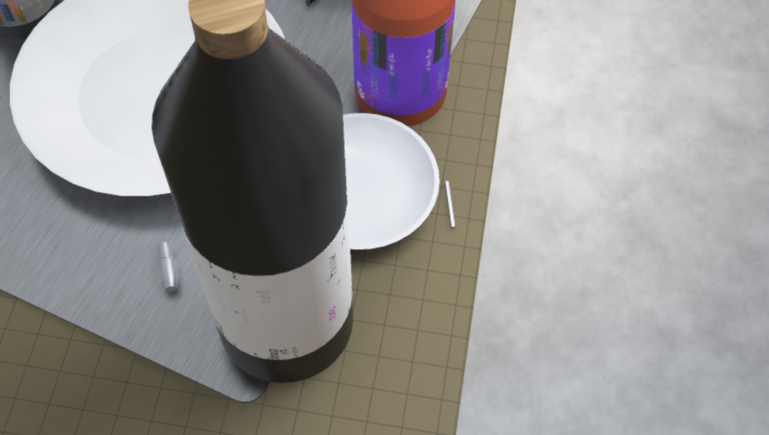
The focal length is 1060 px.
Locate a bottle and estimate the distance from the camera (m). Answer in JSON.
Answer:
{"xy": [260, 189], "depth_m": 0.463}

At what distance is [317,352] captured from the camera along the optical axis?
2.104ft

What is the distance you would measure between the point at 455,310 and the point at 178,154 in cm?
28.3

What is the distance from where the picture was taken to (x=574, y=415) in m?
1.37

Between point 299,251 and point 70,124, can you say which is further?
point 70,124

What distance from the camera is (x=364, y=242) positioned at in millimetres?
702

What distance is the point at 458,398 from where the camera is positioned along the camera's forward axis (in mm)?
667

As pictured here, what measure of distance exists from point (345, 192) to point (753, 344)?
104.3cm

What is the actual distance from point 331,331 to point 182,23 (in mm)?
298

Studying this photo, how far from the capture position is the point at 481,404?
1.38 metres

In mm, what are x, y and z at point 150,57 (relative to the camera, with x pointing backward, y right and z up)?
(-787, -174, 119)

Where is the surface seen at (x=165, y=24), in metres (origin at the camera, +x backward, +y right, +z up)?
(-0.799, -0.166, 0.146)

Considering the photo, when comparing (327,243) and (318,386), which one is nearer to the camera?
(327,243)

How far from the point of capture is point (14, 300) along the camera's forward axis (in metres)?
0.70

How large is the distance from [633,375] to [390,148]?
0.78 meters

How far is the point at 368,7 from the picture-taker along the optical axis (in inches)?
26.08

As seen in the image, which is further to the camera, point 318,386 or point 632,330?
point 632,330

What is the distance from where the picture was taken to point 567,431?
1.36m
